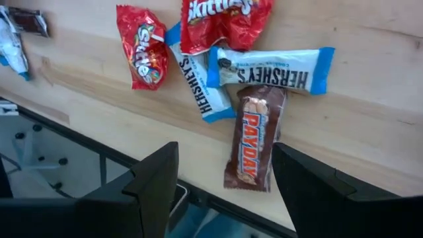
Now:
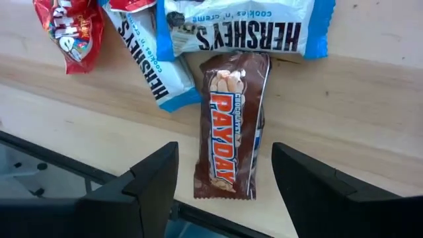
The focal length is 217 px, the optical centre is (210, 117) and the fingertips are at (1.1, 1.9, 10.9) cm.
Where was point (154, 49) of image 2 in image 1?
[205, 79]
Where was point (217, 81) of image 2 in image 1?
[249, 105]
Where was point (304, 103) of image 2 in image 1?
[309, 123]
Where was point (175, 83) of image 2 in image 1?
[218, 103]
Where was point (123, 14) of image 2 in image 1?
[187, 55]
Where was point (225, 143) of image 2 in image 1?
[251, 147]
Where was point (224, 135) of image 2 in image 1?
[251, 142]
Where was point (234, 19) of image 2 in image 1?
[264, 66]
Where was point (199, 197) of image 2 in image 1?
[227, 187]
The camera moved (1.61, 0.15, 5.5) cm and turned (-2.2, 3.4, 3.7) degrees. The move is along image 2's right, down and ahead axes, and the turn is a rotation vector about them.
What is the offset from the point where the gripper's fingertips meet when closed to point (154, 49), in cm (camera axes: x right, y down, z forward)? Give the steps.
Match in image 1: (205, 79)
Lens distortion: small
Corrected for the turn = (205, 79) rotated by (2.2, -3.4, -3.7) degrees = (189, 71)
Disparity in x = 189 - 154 = 35 px
Pixels from centre = 189 - 210 = -21 px
Depth = (focal length × move right - pixels from centre × move ahead) / disparity = (217 × 1.61 - (-21) × 5.5) / 35 = (349.37 - (-115.5)) / 35 = 464.87 / 35 = 13.3 cm
Right of the camera = (x - centre x) × depth / focal length = (154 - 210) × 13.3 / 217 = -3.4 cm
Down from the camera = (y - centre y) × depth / focal length = (49 - 117) × 13.3 / 217 = -4.2 cm
Offset = (right, down, depth) - fingertips = (-3.4, -4.2, 13.3) - (1.1, 1.9, 10.9) = (-4.5, -6.1, 2.4) cm
If I closed now, would that point be between the fingertips? no
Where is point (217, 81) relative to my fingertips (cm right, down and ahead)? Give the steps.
Match in image 1: (249, 105)
Lens distortion: small
Corrected for the turn = (249, 105) rotated by (2.2, -3.4, -3.7) degrees = (235, 95)
Disparity in x = 235 - 217 = 18 px
Pixels from centre = 235 - 210 = 25 px
Depth = (focal length × move right - pixels from centre × move ahead) / disparity = (217 × 1.61 - 25 × 5.5) / 18 = (349.37 - 137.5) / 18 = 211.87 / 18 = 11.8 cm
Right of the camera = (x - centre x) × depth / focal length = (217 - 210) × 11.8 / 217 = 0.4 cm
Down from the camera = (y - centre y) × depth / focal length = (81 - 117) × 11.8 / 217 = -2.0 cm
Offset = (right, down, depth) - fingertips = (0.4, -2.0, 11.8) - (1.1, 1.9, 10.9) = (-0.7, -3.9, 0.9) cm
If I closed now, would that point be between the fingertips? no
